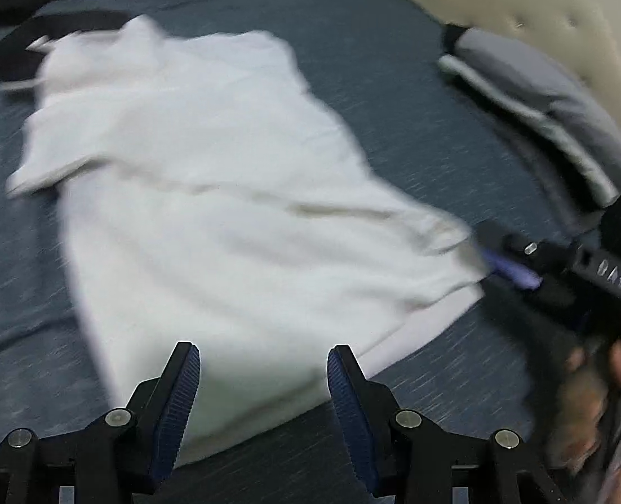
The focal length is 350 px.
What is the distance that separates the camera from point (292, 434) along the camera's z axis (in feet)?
0.515

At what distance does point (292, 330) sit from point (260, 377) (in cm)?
3.0

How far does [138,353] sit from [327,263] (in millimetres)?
116

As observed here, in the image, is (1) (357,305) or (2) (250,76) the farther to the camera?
(2) (250,76)

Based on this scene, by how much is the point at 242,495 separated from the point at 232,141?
0.209 m

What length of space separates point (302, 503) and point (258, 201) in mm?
170

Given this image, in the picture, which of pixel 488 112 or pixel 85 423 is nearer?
pixel 85 423

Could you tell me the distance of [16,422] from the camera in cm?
10.5

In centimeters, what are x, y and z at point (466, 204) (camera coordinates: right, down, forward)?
(15.9, -4.8, 32.6)

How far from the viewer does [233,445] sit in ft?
0.473

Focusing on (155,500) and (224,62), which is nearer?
(155,500)

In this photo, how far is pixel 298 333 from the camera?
0.177m

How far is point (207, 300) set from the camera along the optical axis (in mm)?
166

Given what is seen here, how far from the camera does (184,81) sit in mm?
229

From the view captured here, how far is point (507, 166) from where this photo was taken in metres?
0.409

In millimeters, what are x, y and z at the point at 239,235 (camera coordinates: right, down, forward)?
(-39, -9, 189)

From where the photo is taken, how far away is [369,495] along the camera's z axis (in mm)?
153

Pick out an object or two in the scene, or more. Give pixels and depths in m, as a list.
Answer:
- white shirt (216, 191): 0.194 m
